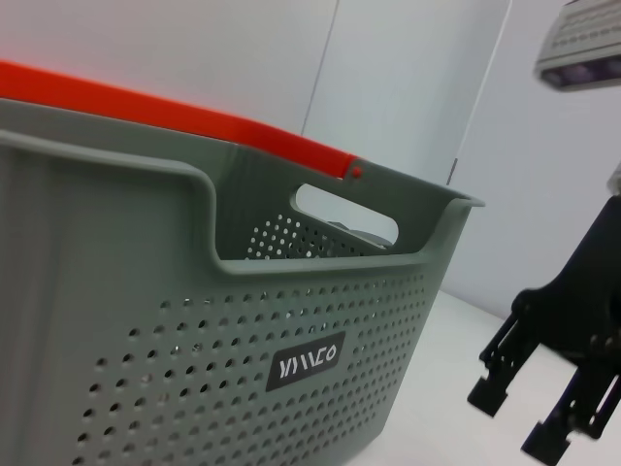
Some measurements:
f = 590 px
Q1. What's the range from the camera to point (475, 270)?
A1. 36.0 inches

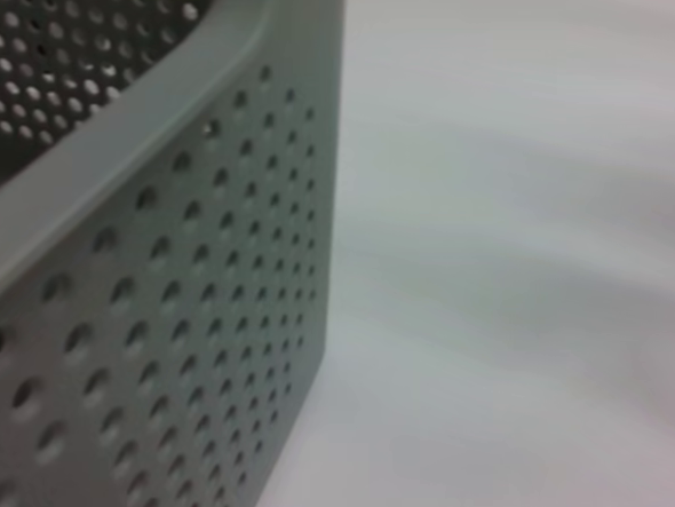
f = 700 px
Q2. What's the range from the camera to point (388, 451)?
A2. 9.2 inches

